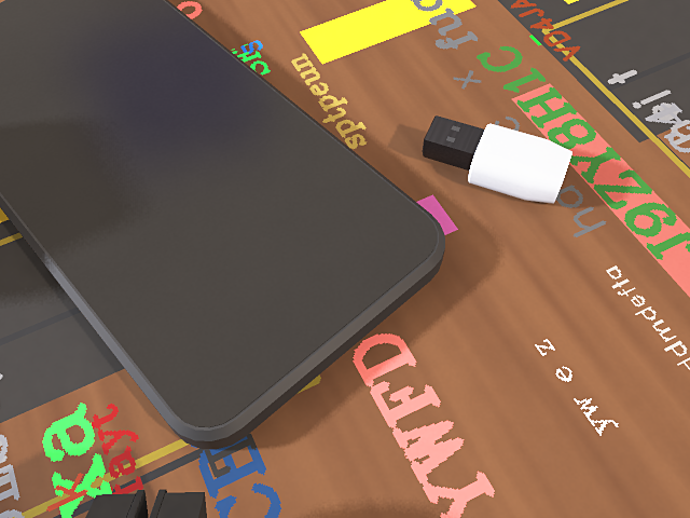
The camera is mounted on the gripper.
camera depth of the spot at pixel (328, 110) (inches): 6.8
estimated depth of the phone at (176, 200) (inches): 5.8
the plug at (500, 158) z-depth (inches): 5.9
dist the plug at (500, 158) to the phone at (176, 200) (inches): 2.8
